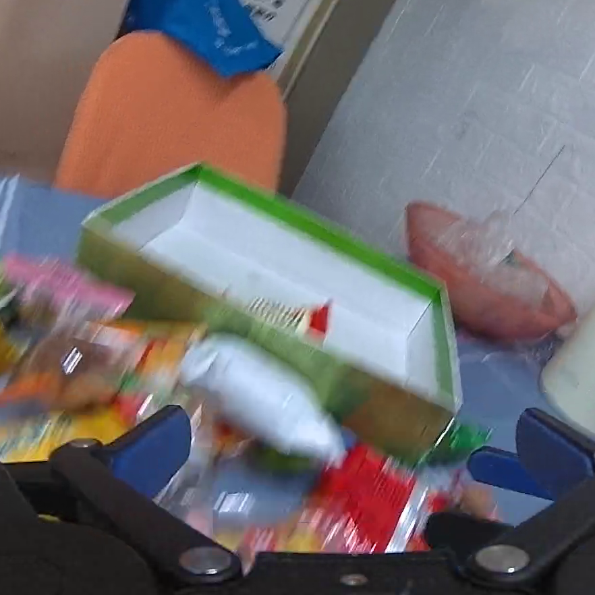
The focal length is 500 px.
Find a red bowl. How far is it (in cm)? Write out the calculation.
Pixel: (482, 308)
Edges: (407, 236), (555, 329)
Size in the image = √((555 − 407)² + (329 − 236)²) = 175 px
Physical size ≈ 20.1 cm
Depth = focal length × physical size / size in the image = 500 × 20.1 / 175 = 57.4 cm
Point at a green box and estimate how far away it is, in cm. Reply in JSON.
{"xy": [200, 244], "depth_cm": 47.1}
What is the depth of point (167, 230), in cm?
45.7
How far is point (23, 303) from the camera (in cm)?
23.5
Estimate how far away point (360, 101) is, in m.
1.086
